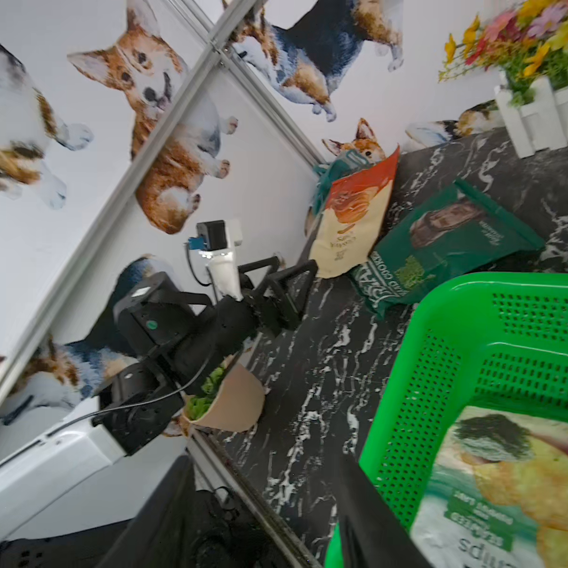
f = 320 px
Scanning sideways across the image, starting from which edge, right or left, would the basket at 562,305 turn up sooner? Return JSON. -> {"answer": "right"}
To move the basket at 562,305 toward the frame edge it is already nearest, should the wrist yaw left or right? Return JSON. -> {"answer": "left"}
